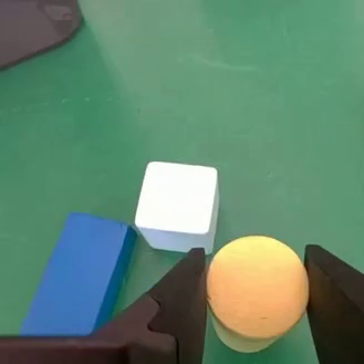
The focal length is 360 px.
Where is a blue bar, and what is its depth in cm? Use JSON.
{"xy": [78, 272], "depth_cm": 14.7}
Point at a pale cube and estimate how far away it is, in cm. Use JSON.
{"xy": [178, 205], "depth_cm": 13.8}
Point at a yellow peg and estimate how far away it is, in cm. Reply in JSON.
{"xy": [258, 284], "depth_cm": 9.3}
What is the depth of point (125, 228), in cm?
15.4
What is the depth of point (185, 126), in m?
0.188
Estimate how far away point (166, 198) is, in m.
0.140
